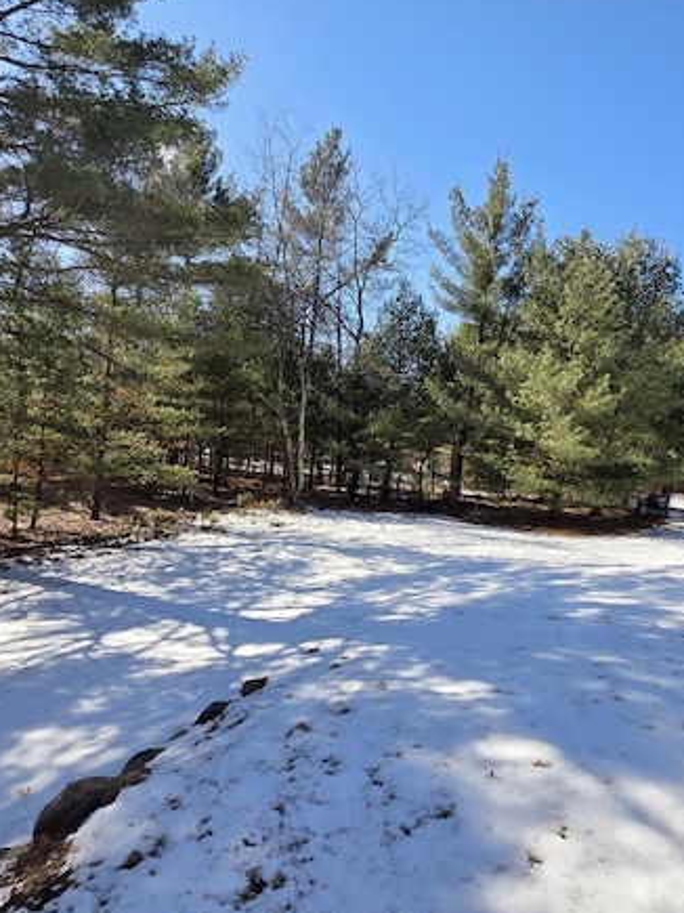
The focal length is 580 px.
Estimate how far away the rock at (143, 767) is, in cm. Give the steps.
Endpoints: (156, 747), (126, 785)
Real span ≈ 29.8 cm
Span in pixels = √((156 - 126)² + (785 - 747)²) = 48 px
Distance = focal length × real span / span in pixels = 580 × 29.8 / 48 = 360.1 cm
